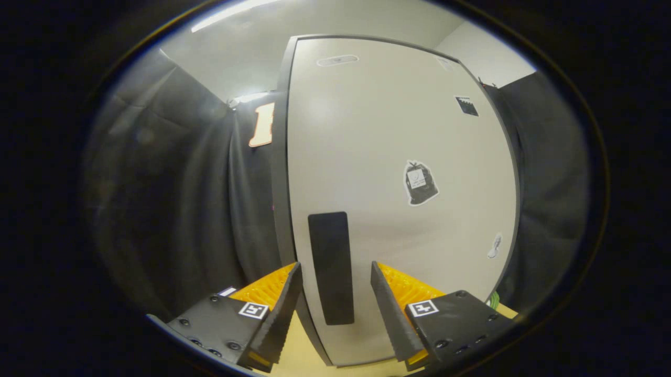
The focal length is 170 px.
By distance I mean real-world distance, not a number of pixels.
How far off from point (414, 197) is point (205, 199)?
2.539 ft

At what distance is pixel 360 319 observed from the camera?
135 mm

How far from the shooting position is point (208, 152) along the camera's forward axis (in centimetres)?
60.2

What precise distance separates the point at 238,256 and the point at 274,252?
202 millimetres

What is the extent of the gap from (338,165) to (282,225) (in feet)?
0.256

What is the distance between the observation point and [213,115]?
1.994ft

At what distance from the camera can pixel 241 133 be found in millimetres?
733

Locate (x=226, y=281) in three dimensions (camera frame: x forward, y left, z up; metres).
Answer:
(0.546, 0.508, -0.441)

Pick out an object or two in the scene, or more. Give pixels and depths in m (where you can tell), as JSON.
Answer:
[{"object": "light wooden floor", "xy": [299, 351]}, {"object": "shoe cabinet door", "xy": [388, 131], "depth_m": 0.154}, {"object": "black bag-shaped sticker", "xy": [419, 182], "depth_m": 0.152}, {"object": "bright strip light", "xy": [229, 11]}, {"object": "small dark square sticker", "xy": [466, 106]}, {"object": "small white sticker", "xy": [495, 246]}]

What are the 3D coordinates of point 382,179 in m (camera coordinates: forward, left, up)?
(0.151, -0.038, 0.016)

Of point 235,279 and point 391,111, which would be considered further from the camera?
point 235,279

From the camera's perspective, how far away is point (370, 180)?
150mm

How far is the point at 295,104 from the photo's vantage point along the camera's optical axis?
0.150 metres

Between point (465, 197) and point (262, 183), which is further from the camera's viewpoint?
point (262, 183)

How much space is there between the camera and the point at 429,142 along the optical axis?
0.155 meters

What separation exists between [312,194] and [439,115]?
17.7 centimetres

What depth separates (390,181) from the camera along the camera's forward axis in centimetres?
15.1

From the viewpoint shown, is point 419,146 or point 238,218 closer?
point 419,146
